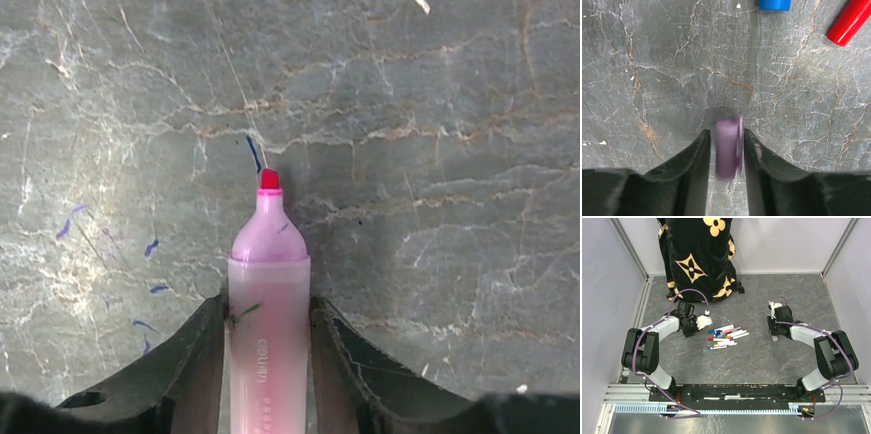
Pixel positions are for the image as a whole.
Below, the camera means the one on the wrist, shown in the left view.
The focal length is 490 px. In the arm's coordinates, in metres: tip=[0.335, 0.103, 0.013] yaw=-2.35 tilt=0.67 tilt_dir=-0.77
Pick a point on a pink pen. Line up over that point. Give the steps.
Pink pen: at (269, 353)
Where the gripper would land: (267, 306)
Error right in the image ≈ 0.001 m
Error up in the image ≈ -0.009 m
Image right, in the arm's axes = (cos(yaw), sin(yaw)) = (cos(-2.35), sin(-2.35)) = (-0.703, -0.711)
Image up, in the arm's axes = (-sin(yaw), cos(yaw)) = (0.711, -0.703)
Move = error right × image right + error up × image up = 0.001 × (-0.703, -0.711) + (-0.009) × (0.711, -0.703) = (-0.007, 0.006) m
Target = tip + move = (0.335, 0.103) + (-0.007, 0.006) = (0.328, 0.109) m
Length of the move = √((-0.007)² + 0.006²) = 0.009 m
Lined up already (within 0.02 m)? 0.009 < 0.02, so yes
